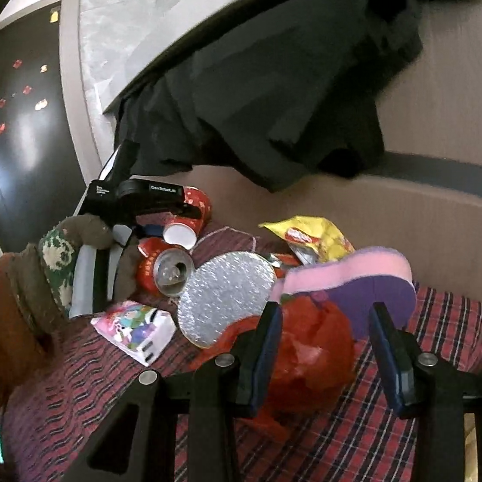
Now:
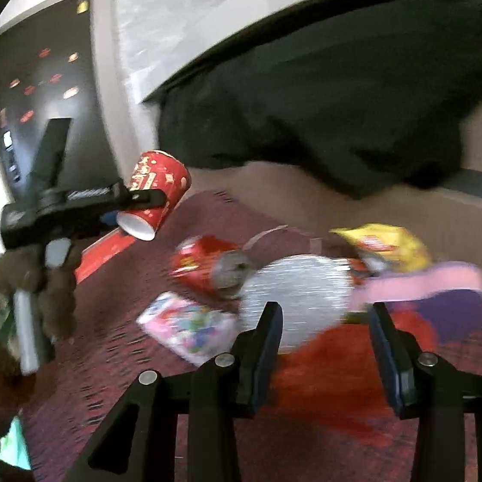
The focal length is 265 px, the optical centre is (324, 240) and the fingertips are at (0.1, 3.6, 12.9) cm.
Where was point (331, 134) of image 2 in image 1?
[246, 131]
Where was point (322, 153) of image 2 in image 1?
[239, 151]
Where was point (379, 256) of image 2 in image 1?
[304, 248]
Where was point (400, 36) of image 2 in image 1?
[307, 27]
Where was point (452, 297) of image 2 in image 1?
[369, 283]
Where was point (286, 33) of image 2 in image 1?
[219, 36]
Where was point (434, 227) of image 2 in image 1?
[362, 216]
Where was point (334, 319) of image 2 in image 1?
[256, 311]
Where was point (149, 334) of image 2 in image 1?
[102, 335]
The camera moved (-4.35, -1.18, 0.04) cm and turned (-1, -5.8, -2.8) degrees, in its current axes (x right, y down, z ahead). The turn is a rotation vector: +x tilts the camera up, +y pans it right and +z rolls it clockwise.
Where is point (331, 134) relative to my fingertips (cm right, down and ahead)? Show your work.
Match in image 1: (246, 131)
Lens distortion: too large to triangulate
Depth ≈ 20.3 cm
Right of the camera ≈ 0.6 cm
Down from the camera ≈ -8.6 cm
From the fingertips = (right, down, depth) - fingertips = (0.6, -8.6, 20.3) - (0.1, 3.6, 12.9) = (0.5, -12.2, 7.4) cm
Is that point where the fingertips would close? no
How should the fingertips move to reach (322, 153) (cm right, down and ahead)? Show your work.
Match in image 1: (239, 151)
Lens distortion: too large to triangulate
Depth ≈ 21.0 cm
Right of the camera ≈ -0.2 cm
Down from the camera ≈ -7.2 cm
From the fingertips = (right, down, depth) - fingertips = (-0.2, -7.2, 21.0) - (0.1, 3.6, 12.9) = (-0.3, -10.8, 8.1) cm
Is that point where the fingertips would close? no
